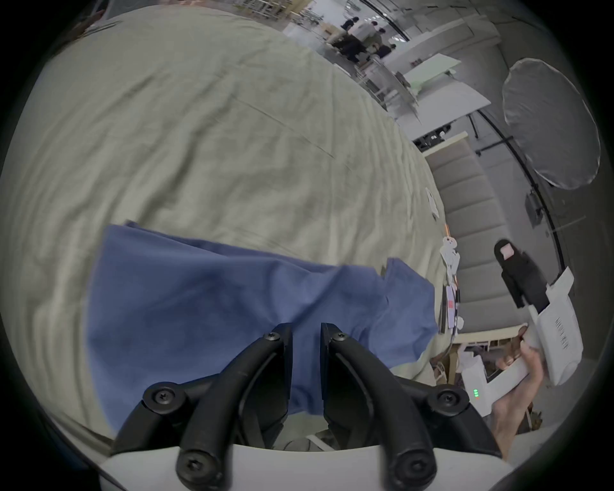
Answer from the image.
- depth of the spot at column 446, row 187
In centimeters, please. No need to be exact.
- 82 centimeters.
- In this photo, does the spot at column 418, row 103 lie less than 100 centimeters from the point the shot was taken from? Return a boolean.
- False
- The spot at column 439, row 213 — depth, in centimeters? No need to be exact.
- 72 centimeters.
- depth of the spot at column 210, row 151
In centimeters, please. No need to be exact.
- 14 centimeters.
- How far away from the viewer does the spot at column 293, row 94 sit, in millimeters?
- 244 millimeters.
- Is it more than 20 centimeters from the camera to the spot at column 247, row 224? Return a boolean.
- False
